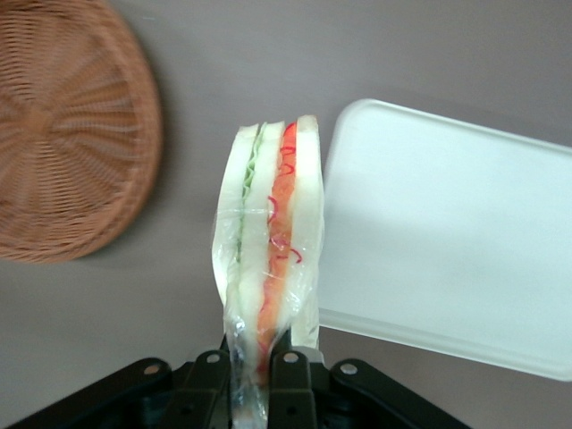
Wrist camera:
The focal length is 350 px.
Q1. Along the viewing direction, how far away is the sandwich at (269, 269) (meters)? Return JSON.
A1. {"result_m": 0.141}

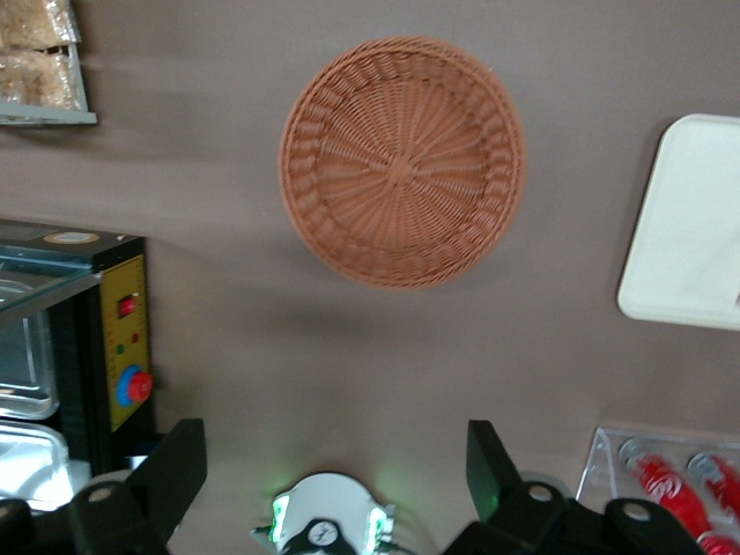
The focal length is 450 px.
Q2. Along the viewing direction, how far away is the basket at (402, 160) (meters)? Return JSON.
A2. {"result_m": 0.571}

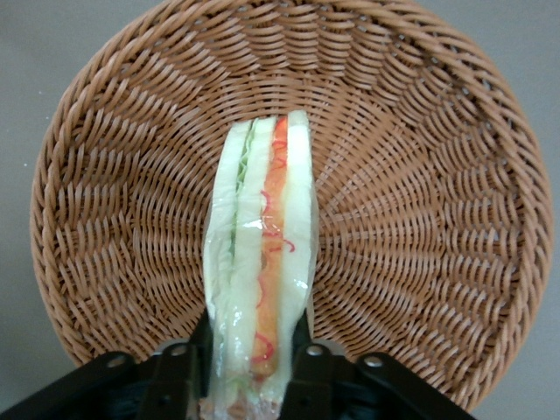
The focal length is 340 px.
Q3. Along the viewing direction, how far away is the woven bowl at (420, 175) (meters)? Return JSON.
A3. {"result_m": 0.220}

